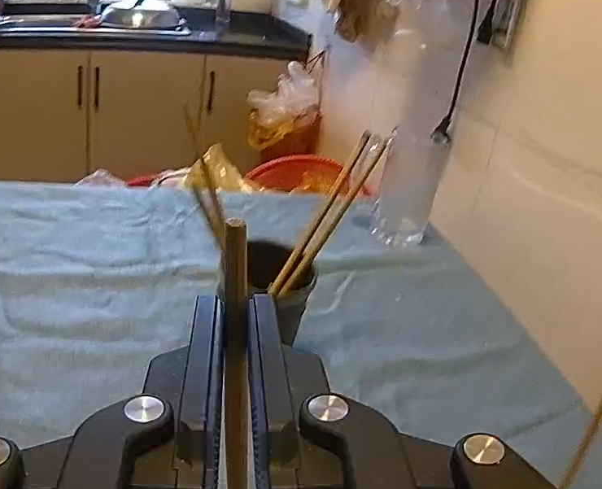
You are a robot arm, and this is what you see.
Prompt: How much distance separates the camera from the surface at (157,128)?
Response: 1.55 m

Prompt: Depth estimate for the surface at (272,43), please.
Response: 1.54 m

Prompt: Seen from the camera, which is farther off, the surface at (86,229) or the surface at (9,142)?
Response: the surface at (9,142)

Prompt: Estimate the camera's range to the surface at (284,136).
Response: 1.43 m

Prompt: Which of the surface at (263,76) and the surface at (546,280) is at the greater distance from the camera?
Response: the surface at (263,76)

